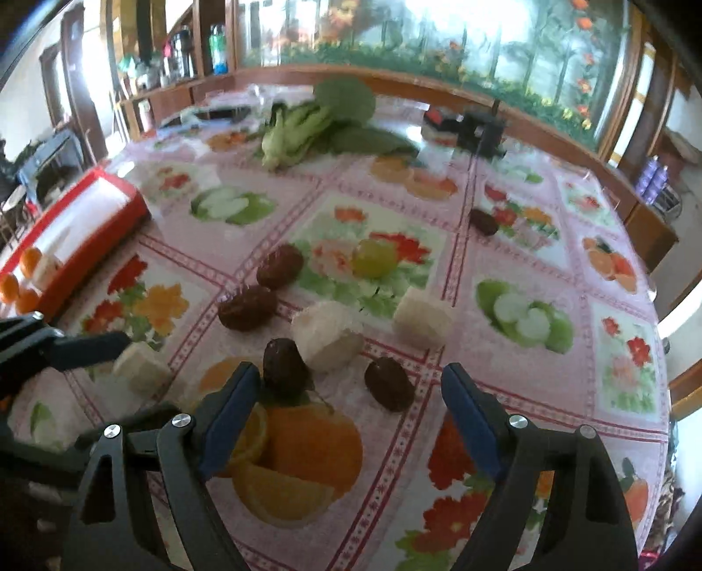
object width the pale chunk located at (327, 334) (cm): 2.9
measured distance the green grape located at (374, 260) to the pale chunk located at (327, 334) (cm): 5.9
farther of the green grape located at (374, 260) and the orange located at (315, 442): green grape
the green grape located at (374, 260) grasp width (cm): 2.7
